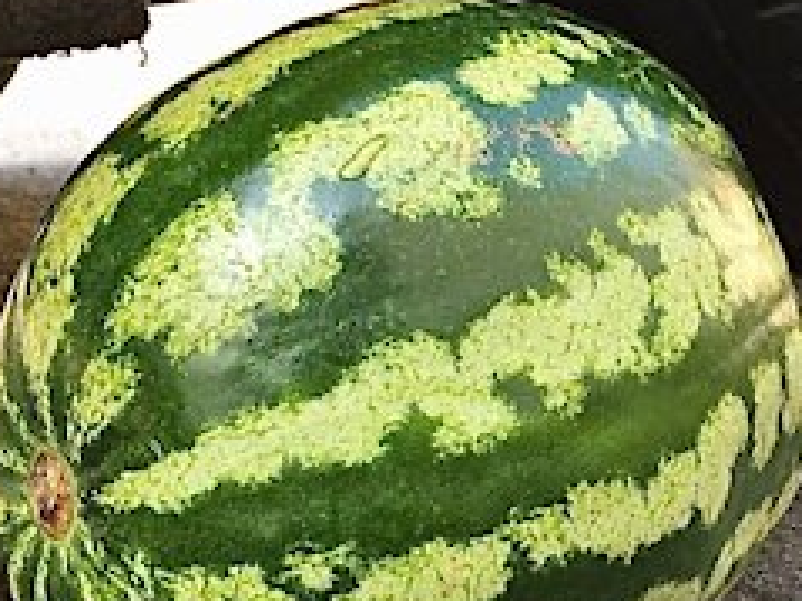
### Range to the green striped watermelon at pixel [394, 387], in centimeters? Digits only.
98.4

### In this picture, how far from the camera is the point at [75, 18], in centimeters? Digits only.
130.2

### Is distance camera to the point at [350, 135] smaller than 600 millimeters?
no

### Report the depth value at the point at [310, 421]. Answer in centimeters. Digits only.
97.9

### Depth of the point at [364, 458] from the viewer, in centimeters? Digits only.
97.9

